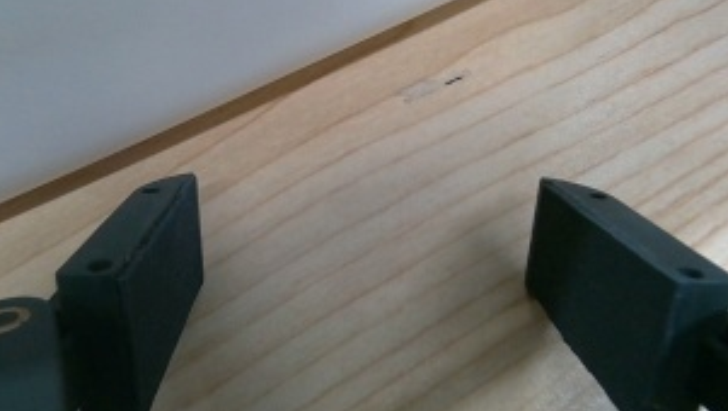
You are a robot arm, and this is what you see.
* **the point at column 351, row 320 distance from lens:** 0.10 m
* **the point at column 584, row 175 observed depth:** 0.12 m
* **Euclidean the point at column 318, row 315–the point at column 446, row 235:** 0.03 m
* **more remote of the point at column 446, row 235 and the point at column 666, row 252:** The point at column 446, row 235
